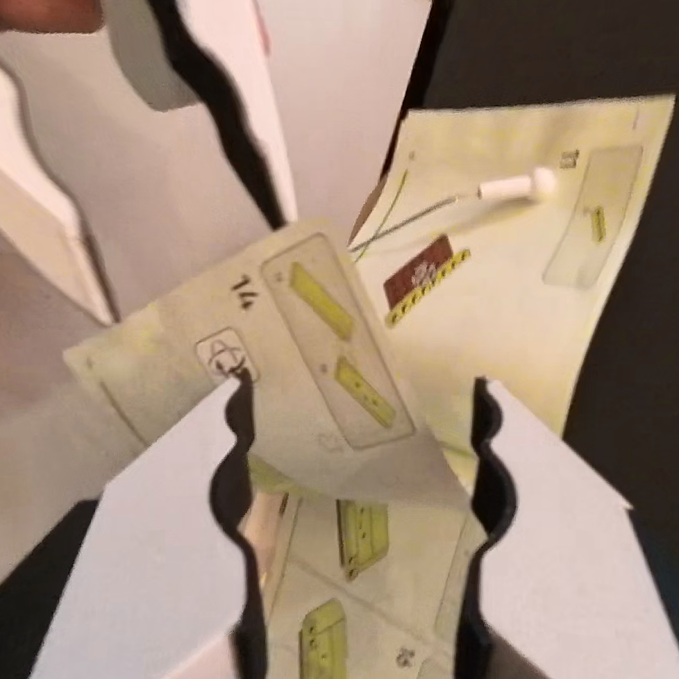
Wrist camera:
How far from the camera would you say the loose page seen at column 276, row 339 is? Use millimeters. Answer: 145 millimeters
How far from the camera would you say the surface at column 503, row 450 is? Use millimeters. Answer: 100 millimeters
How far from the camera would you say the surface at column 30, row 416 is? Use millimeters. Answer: 325 millimeters
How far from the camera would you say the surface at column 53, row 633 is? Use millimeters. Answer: 66 millimeters
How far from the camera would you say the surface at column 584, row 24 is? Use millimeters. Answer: 216 millimeters
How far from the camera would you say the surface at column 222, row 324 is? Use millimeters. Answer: 148 millimeters
